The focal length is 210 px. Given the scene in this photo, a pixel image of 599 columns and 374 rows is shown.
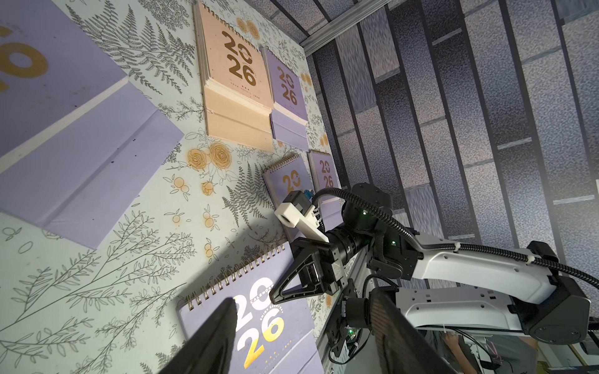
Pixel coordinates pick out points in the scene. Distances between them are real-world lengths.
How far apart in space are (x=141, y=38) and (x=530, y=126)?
86.4 cm

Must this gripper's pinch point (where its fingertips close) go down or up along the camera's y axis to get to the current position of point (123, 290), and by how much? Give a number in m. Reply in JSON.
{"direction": "down", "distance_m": 0.041}

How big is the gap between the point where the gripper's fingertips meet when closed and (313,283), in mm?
233

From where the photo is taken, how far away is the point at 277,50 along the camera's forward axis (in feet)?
1.861

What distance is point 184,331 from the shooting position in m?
0.226

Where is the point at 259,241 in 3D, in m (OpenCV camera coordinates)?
(-0.073, 0.088, 0.356)

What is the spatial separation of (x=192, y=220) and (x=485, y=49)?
815mm

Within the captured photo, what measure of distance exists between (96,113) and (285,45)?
0.543 meters

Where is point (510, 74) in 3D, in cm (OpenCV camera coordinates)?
(55.7, -28.2, 56.2)

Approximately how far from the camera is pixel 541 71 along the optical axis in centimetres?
53.4

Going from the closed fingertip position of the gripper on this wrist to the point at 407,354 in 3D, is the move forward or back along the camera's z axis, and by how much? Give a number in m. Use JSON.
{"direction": "back", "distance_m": 0.032}

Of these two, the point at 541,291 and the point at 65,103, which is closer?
the point at 65,103

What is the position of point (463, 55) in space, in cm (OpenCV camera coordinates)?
(46.0, -35.2, 60.1)

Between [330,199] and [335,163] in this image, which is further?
[335,163]

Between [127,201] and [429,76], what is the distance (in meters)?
0.786

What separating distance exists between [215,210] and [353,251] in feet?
0.721

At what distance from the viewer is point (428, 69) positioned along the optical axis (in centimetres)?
64.4

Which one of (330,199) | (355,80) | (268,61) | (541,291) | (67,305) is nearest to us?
(67,305)

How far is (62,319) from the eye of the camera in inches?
6.34

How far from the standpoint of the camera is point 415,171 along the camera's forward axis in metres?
0.705

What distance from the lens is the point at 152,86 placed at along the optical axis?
26.0 cm

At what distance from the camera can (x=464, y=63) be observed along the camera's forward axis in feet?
1.973

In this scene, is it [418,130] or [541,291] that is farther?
[418,130]

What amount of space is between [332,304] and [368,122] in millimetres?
561

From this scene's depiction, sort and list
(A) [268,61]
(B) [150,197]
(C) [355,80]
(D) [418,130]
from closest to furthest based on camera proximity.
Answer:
(B) [150,197] → (A) [268,61] → (D) [418,130] → (C) [355,80]

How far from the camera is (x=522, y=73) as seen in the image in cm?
55.1

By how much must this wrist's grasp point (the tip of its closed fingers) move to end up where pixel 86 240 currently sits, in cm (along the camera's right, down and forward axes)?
(-18.6, -0.7, 8.5)
